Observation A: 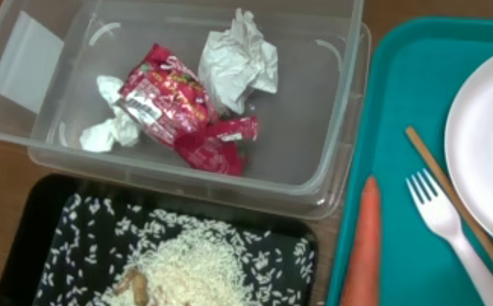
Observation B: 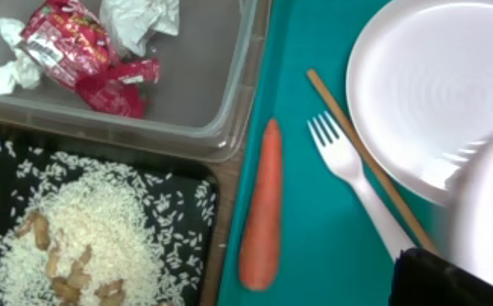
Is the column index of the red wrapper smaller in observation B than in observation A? yes
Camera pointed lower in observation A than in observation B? no
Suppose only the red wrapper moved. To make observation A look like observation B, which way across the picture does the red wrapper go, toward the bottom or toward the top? toward the top
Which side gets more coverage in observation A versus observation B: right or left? left
